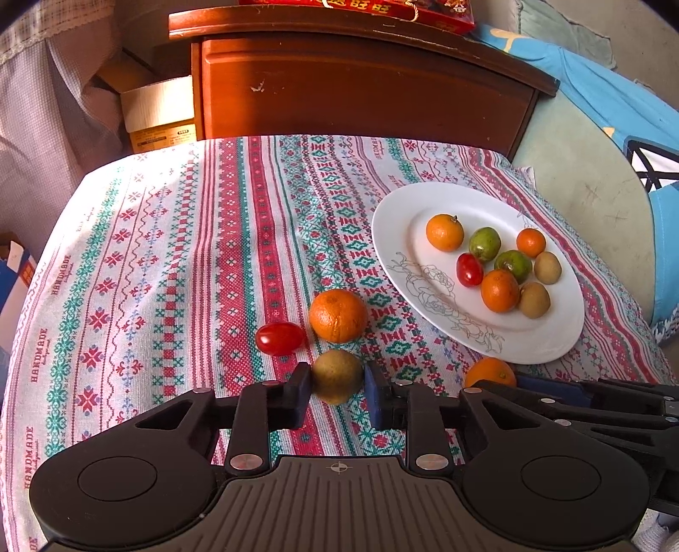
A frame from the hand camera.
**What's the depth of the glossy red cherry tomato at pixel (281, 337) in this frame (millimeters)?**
165

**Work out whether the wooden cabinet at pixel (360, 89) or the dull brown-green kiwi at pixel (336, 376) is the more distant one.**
wooden cabinet

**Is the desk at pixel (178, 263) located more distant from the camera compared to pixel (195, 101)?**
No.

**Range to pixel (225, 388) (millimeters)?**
156

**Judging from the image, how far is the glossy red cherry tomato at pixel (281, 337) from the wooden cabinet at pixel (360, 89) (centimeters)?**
28.8

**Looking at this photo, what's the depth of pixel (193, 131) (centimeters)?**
40.7

